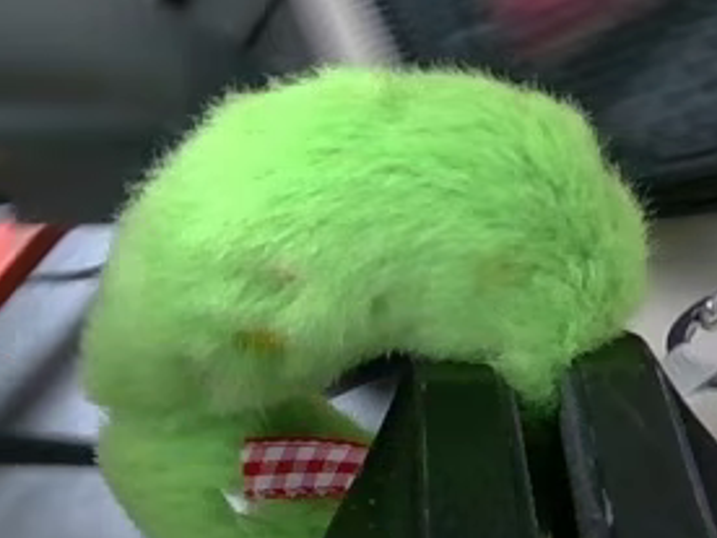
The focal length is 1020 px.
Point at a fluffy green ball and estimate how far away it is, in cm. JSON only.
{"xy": [354, 263], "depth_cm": 8.4}
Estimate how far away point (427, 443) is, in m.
0.073
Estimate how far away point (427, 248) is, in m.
0.084
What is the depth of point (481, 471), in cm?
7.1
